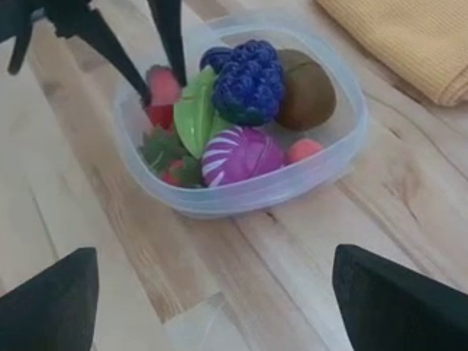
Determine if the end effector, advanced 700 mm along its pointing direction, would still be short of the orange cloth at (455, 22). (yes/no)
No
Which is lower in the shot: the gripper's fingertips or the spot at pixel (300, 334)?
The spot at pixel (300, 334)
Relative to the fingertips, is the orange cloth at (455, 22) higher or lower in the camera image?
Higher
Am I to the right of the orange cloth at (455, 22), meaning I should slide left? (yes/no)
No
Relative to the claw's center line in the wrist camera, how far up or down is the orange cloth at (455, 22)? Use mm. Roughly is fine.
45 mm up
